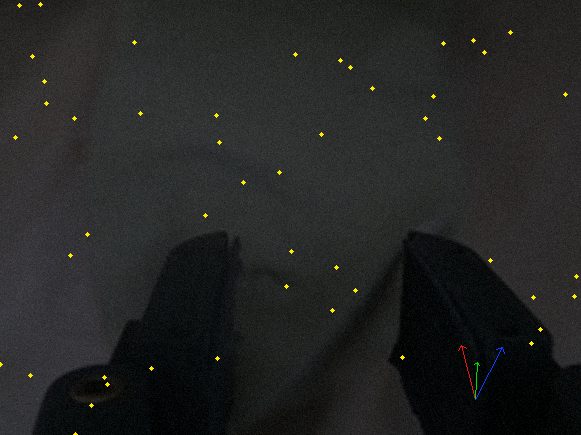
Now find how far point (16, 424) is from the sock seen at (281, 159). about 68 mm
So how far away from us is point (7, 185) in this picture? about 126 mm
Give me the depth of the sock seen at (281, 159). about 124 mm
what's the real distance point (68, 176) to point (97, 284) about 31 mm
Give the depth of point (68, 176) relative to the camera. about 129 mm
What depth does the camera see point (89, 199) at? about 119 mm
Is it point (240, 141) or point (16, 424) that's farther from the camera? point (240, 141)
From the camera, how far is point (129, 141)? about 120 mm
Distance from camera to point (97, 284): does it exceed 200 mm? no
